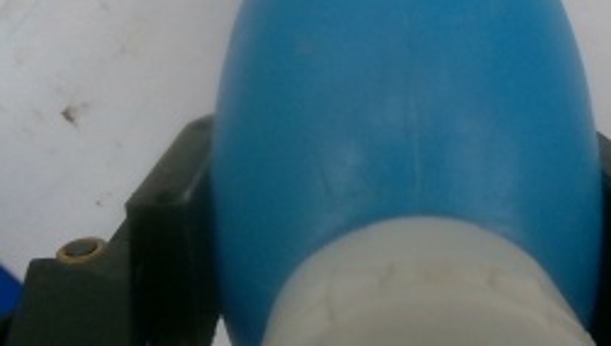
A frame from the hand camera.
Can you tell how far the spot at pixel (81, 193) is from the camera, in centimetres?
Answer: 25.3 cm
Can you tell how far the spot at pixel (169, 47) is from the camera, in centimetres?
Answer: 22.4 cm
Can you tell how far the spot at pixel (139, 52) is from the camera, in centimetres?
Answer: 22.6 cm
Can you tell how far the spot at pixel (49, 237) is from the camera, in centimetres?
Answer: 26.3 cm
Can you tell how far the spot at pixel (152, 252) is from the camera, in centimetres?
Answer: 7.7 cm
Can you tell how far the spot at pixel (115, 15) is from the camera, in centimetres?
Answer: 22.1 cm
